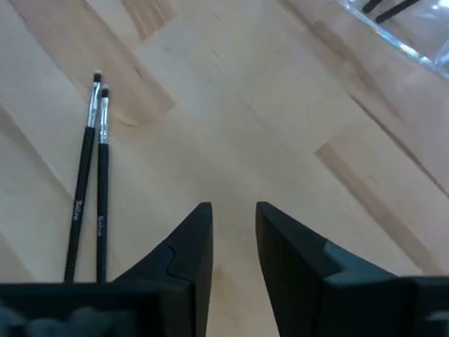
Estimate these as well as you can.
my fingertips and the black brush handle seen at x=88, y=134, less than 20cm apart?

Yes

